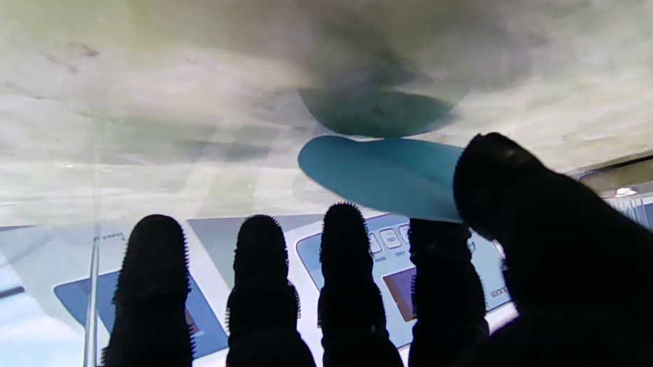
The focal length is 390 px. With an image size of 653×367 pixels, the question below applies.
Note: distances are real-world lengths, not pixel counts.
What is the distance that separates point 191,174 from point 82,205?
98 mm

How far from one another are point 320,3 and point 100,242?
0.377 metres

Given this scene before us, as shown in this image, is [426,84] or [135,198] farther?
[135,198]

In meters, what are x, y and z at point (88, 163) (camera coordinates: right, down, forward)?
(-0.099, -0.009, 0.169)

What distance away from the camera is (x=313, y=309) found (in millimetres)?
443

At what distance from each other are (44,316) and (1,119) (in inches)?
11.78

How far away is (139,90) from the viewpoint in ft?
0.353

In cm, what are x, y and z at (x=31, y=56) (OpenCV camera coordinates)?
(-6.4, -2.8, 8.8)

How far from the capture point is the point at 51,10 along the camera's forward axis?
0.243 feet

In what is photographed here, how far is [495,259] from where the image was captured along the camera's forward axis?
606mm

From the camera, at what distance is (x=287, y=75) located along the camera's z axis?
10.6cm

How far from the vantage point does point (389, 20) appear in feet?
0.276

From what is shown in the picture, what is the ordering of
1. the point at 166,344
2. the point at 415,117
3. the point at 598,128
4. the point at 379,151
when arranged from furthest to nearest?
1. the point at 598,128
2. the point at 415,117
3. the point at 379,151
4. the point at 166,344

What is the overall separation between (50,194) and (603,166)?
15.62 inches

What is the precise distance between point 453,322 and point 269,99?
0.089 meters

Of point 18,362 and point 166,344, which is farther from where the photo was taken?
point 18,362

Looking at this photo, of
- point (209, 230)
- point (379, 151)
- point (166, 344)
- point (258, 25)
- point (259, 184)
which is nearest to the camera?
point (258, 25)

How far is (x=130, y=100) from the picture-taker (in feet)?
0.375

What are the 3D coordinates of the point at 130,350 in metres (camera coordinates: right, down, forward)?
(-0.049, 0.042, 0.102)

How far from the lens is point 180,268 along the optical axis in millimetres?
117

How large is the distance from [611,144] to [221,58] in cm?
24.2

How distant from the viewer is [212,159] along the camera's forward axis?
0.179 meters
